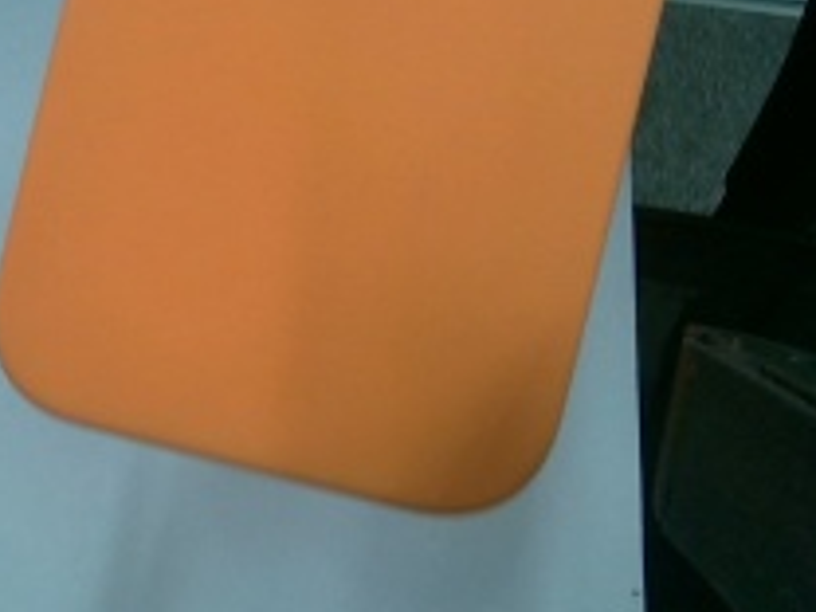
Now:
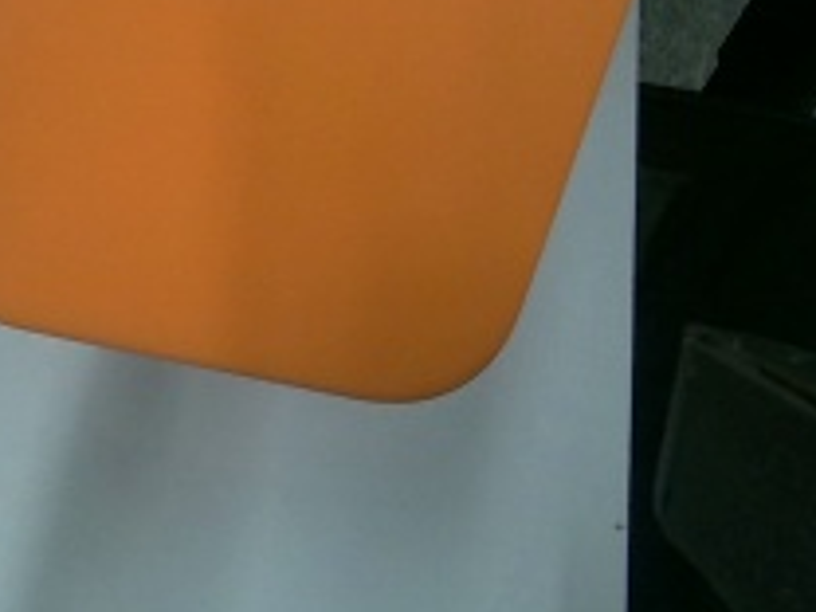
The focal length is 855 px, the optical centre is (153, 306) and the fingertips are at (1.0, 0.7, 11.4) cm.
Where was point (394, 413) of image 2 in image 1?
[437, 530]
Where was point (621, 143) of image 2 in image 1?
[620, 255]
